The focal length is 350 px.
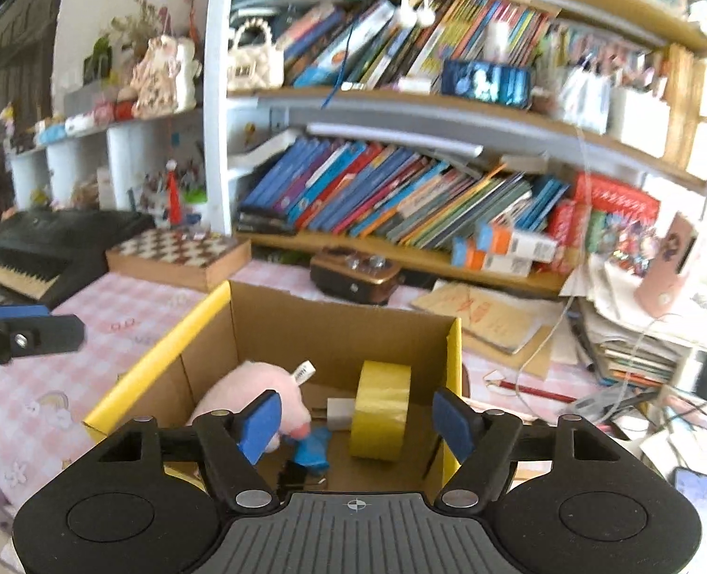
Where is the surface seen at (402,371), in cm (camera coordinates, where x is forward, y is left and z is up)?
(29.7, -4.3, -7.3)

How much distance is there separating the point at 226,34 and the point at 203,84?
0.13m

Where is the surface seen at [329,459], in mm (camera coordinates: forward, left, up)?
(293, 22, -157)

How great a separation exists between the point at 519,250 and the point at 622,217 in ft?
0.81

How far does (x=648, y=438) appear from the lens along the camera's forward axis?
25.2 cm

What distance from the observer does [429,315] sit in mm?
318

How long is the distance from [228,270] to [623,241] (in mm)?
721

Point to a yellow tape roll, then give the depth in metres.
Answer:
(381, 414), 0.266 metres

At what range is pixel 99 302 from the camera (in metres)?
0.51

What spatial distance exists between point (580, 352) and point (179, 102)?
83.6 cm

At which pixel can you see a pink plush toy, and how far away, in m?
[244,386], 0.264 m

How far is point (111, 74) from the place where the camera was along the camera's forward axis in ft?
2.80

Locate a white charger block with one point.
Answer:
(339,412)

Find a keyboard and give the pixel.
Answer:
[41, 254]

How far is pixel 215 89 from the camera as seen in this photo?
541mm

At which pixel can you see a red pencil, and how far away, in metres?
(532,391), 0.383 metres

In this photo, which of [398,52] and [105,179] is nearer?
[398,52]

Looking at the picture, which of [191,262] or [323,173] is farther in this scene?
[323,173]

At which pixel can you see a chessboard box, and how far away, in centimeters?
(178, 257), 57.4 centimeters

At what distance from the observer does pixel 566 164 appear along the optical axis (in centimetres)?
60.5

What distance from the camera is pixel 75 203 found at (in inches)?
36.18

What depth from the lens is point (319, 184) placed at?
2.209 feet

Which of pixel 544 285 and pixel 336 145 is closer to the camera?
pixel 544 285
